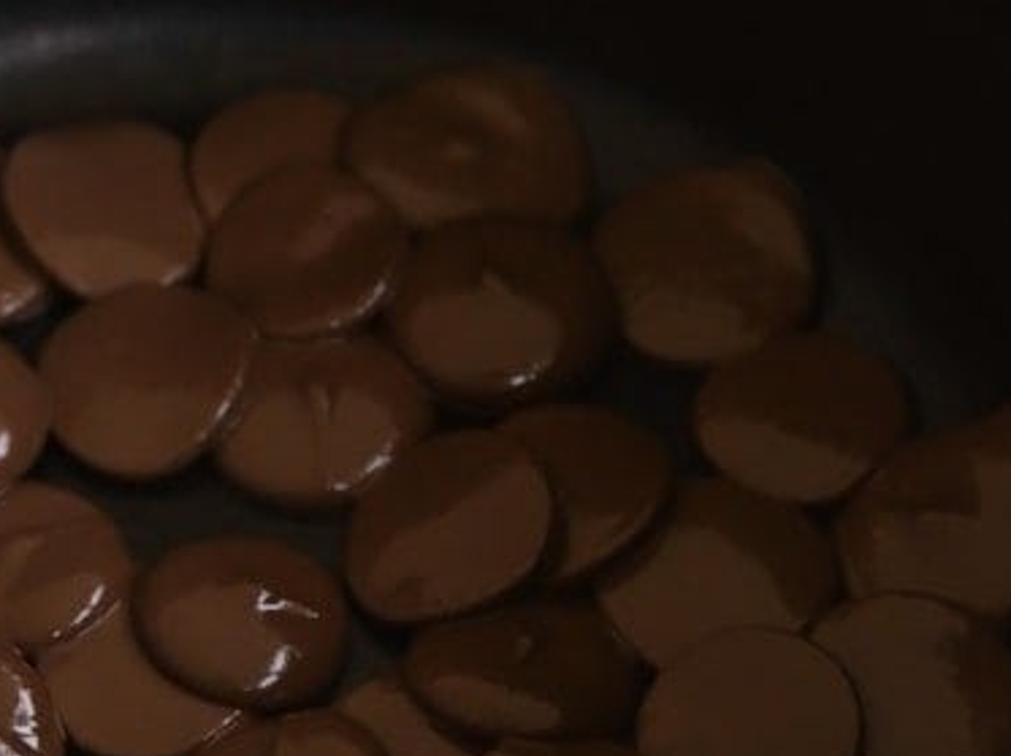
What is the depth value of the dark brown chocolate at pixel (470,147) (cm)? Roughly is fine. Tell me briefly. Depth: 59 cm.
how far away is point (9,754) from the camera in this shot
In cm, please. Roughly is fine. Tell me briefly. About 53 cm from the camera.
Estimate depth: point (98,543). In cm, please. Roughly is fine. Tell me briefly. Approximately 55 cm.
